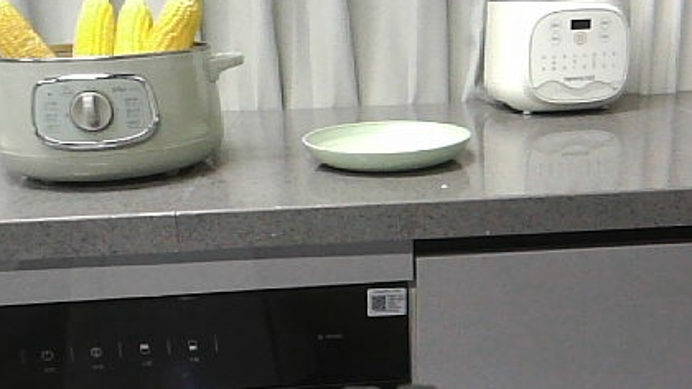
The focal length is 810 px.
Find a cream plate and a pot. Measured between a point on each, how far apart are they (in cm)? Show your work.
Cream plate: pixel (363, 154), depth ~ 86.6 cm
Pot: pixel (124, 116), depth ~ 82.5 cm
Difference in the image plane ~ 24.2 cm
Depth difference = 86.6 - 82.5 = 4.1 cm
Straight-line distance = sqrt(difference in the image plane**2 + depth difference**2) = sqrt(24.2**2 + 4.1**2) = 24.5 cm
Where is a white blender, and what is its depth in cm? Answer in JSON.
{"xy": [557, 9], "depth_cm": 115.5}
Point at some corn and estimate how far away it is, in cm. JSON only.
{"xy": [15, 42], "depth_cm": 87.2}
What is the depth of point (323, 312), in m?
0.826
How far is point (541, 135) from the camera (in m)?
1.072
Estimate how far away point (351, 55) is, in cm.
135.5
